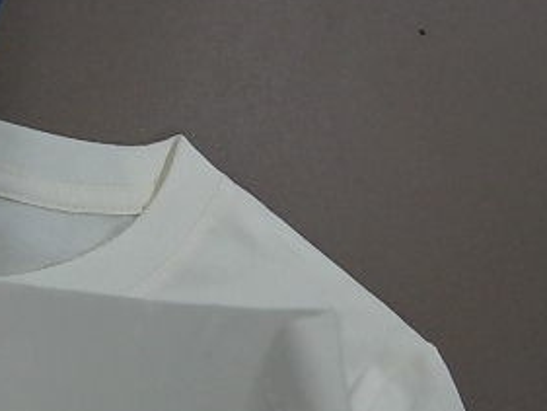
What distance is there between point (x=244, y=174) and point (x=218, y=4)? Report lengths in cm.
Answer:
7.6 centimetres
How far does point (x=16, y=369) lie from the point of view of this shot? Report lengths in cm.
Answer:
32.0 centimetres
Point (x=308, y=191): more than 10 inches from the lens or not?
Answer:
yes
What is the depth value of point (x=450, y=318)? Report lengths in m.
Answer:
0.404 metres
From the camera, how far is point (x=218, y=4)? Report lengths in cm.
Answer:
39.0 centimetres
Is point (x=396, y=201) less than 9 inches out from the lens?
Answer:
no
